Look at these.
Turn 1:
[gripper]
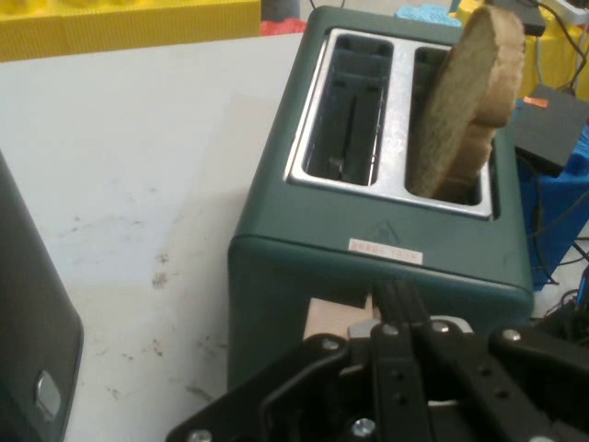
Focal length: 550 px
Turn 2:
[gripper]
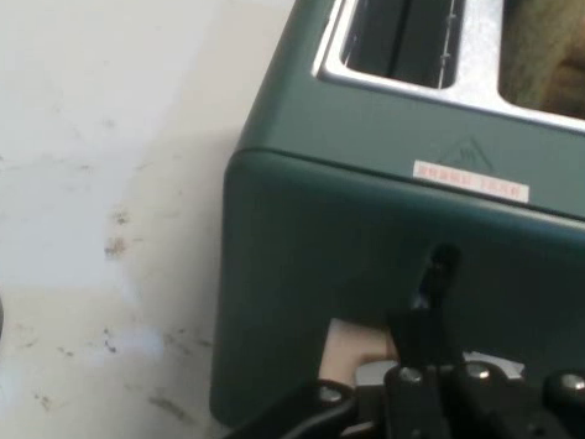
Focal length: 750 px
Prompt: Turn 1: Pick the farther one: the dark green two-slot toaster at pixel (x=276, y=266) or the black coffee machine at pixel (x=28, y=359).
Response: the black coffee machine

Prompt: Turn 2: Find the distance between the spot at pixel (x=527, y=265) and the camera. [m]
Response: roughly 0.199 m

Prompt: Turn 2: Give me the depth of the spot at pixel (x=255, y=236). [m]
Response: roughly 0.212 m

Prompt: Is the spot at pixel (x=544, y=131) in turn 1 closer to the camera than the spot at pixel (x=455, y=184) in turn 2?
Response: no

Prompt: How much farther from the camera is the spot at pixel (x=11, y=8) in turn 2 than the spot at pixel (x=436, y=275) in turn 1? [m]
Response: 0.272 m

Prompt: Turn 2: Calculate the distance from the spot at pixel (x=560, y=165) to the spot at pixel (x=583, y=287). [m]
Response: roughly 0.033 m

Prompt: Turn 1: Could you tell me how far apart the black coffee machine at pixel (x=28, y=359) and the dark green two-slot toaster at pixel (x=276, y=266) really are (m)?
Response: roughly 0.136 m

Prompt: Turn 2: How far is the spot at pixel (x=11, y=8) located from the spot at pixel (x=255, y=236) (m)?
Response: roughly 0.362 m

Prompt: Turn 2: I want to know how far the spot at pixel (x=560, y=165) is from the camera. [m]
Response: roughly 0.205 m

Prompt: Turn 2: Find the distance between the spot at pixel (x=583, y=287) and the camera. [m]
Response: roughly 0.200 m

